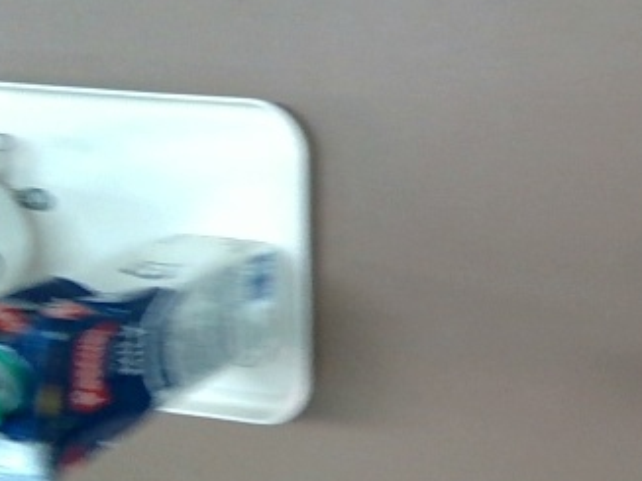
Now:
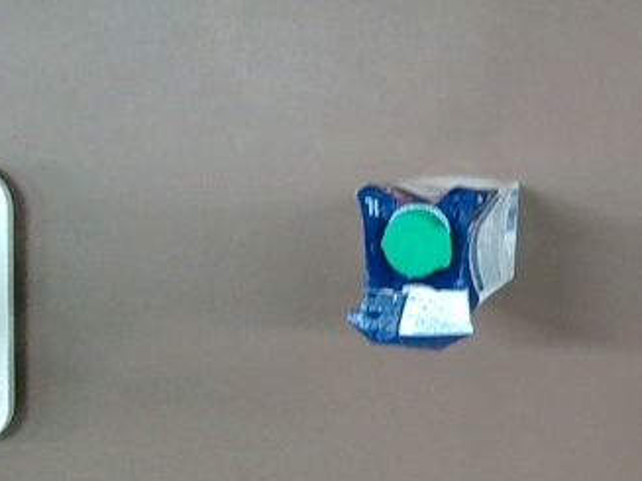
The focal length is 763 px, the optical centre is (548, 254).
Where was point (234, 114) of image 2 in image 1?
[575, 26]
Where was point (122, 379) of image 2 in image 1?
[433, 351]
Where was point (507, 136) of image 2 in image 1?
out of view
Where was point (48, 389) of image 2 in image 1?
[347, 362]
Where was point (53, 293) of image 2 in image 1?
[352, 251]
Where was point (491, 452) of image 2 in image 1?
out of view
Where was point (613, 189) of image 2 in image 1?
out of view
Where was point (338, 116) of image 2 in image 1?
out of view
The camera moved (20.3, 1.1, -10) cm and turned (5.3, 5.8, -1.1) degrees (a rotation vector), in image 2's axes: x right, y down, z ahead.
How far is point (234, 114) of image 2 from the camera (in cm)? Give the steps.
Same point in image 1: (575, 26)
Lens distortion: small
With the camera's turn undone = (575, 26) rotated by (-5.3, -5.8, 1.1) degrees = (502, 101)
Parallax in x = 502 - 234 = 268 px
Pixels from centre = 502 - 548 = -46 px
Depth = (focal length · move right - pixels from centre · move ahead) / parallax = (763 · 20.3 - (-46) · (-10)) / 268 = (15488.9 - 460) / 268 = 15028.9 / 268 = 56.1 cm
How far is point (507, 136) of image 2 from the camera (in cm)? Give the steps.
Same point in image 1: out of view, so can't triangulate
Depth ≈ 54.9 cm
